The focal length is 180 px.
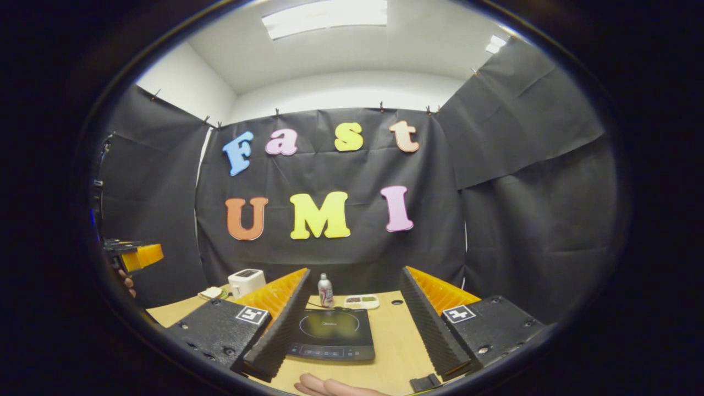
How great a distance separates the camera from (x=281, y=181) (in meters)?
1.098

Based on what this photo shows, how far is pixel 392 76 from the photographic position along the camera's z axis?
201.8 centimetres

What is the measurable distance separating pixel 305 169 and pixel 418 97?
1.967 m

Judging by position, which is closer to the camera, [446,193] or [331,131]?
[446,193]

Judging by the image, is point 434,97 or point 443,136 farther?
point 434,97

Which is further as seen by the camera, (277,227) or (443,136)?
(443,136)

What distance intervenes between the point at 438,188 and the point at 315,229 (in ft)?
2.779

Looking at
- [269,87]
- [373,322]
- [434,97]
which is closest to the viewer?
[373,322]

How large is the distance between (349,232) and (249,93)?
313.4 cm

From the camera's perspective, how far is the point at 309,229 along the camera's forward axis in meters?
1.064

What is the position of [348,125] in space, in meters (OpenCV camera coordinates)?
(-0.038, -0.690, 1.272)

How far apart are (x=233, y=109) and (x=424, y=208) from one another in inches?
125.18

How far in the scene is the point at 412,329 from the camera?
0.444 m

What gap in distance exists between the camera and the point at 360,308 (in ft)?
2.205

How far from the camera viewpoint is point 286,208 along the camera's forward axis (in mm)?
1063

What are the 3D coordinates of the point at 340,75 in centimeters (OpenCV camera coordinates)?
(-20.9, -222.3, 203.8)

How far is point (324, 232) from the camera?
1066 millimetres

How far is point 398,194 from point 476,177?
52.4cm

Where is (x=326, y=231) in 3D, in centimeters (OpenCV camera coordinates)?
(-16.4, 19.9, 106.6)

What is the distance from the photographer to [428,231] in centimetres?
103.9

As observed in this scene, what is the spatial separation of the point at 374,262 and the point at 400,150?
875mm

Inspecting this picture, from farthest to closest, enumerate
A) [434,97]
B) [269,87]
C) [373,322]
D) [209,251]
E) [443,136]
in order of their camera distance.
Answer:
[269,87] > [434,97] > [443,136] > [209,251] > [373,322]

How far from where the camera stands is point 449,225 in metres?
1.016
